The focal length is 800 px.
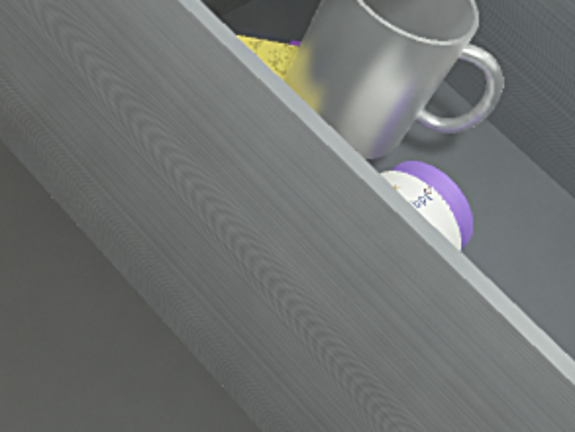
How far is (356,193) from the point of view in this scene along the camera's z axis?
0.276 metres

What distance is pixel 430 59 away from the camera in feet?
1.395

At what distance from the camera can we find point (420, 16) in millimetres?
490

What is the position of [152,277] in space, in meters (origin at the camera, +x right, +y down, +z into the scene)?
(-0.072, 0.032, 0.443)

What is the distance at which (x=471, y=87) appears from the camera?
0.598 m

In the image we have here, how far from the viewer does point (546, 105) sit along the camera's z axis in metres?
0.558

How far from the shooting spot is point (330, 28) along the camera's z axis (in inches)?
17.23

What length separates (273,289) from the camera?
35.4 cm

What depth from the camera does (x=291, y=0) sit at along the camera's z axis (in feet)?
2.020

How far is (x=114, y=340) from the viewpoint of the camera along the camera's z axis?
17.78 inches
